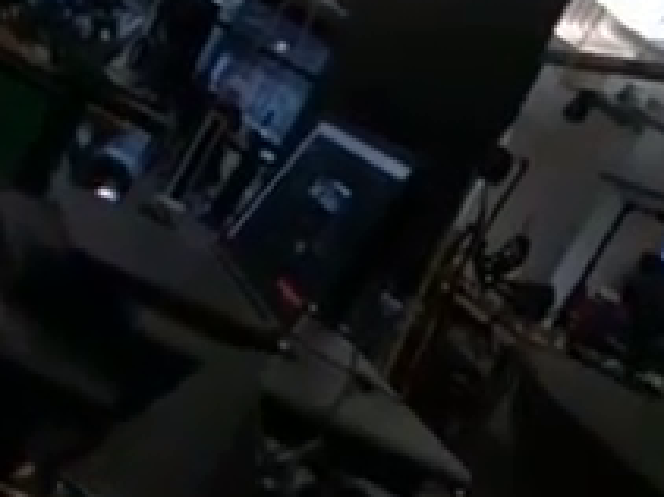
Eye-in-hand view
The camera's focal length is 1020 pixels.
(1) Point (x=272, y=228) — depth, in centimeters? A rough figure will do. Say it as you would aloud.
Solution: One hundred thirty-five centimetres
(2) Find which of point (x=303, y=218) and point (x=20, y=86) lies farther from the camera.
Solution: Point (x=20, y=86)
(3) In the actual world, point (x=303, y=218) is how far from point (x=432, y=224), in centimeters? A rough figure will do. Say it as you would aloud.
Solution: Twenty-three centimetres
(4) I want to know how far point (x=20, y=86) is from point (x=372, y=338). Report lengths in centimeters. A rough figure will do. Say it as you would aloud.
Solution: Two hundred ninety-three centimetres
